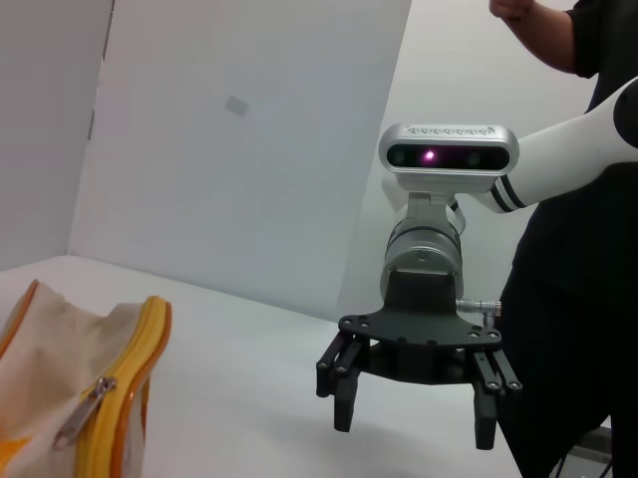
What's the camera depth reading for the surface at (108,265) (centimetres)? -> Approx. 90 centimetres
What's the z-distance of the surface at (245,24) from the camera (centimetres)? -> Approx. 85 centimetres
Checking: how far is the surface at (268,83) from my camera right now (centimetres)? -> Approx. 86 centimetres
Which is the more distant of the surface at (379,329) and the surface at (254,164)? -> The surface at (254,164)
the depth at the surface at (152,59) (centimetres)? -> Approx. 87 centimetres
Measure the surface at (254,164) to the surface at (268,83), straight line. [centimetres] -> Approx. 12 centimetres
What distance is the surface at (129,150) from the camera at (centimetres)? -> Approx. 89 centimetres
